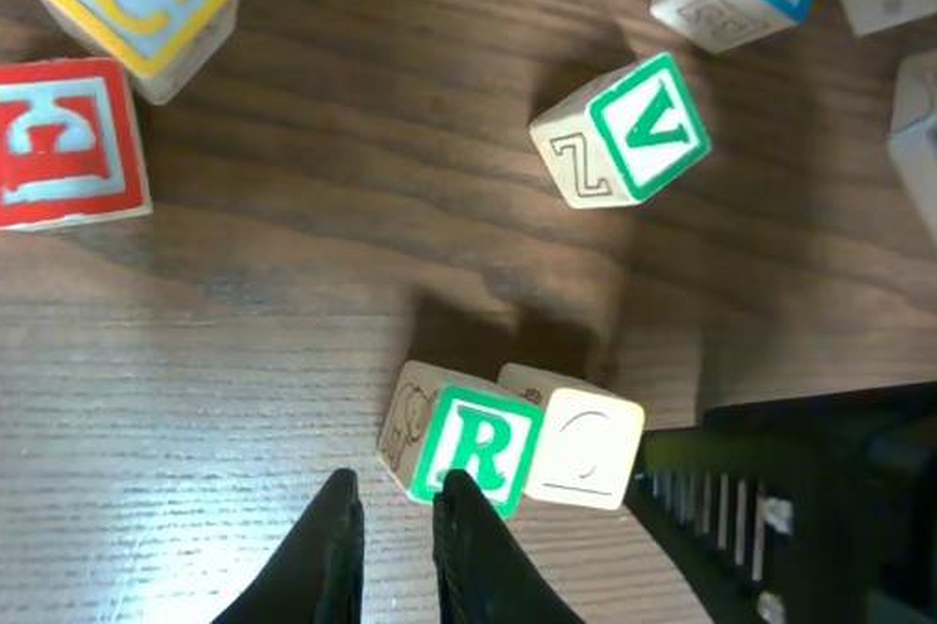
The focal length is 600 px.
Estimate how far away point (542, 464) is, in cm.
15.5
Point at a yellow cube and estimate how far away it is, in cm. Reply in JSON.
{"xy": [135, 4], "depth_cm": 11.7}
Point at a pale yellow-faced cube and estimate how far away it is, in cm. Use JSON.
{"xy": [590, 447], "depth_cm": 15.8}
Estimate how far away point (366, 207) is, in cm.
16.5
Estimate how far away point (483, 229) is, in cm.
17.6
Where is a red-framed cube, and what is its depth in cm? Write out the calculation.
Pixel: (56, 141)
Opposite edges: (41, 60), (63, 223)
Span in pixels = √((63 - 41)² + (223 - 60)²) = 164 px
Real span ≈ 3.1 cm
Depth = focal length × real span / span in pixels = 600 × 3.1 / 164 = 11.3 cm
